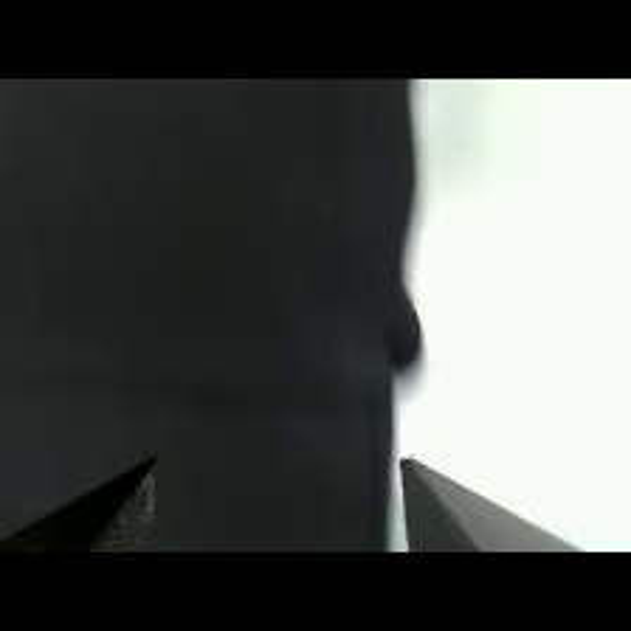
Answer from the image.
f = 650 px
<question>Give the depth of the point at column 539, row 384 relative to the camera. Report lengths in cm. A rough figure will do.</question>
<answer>It's roughly 22 cm from the lens.</answer>
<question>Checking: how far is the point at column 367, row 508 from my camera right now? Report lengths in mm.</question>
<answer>The depth is 268 mm.</answer>
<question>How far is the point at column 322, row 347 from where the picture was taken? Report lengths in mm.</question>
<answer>Close to 249 mm.</answer>
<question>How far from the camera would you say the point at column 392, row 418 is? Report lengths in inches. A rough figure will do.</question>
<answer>10 in.</answer>
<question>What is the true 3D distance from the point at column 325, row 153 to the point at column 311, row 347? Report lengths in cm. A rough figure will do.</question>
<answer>They're about 7 cm apart.</answer>
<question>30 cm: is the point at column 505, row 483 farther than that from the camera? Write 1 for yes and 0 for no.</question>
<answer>0</answer>
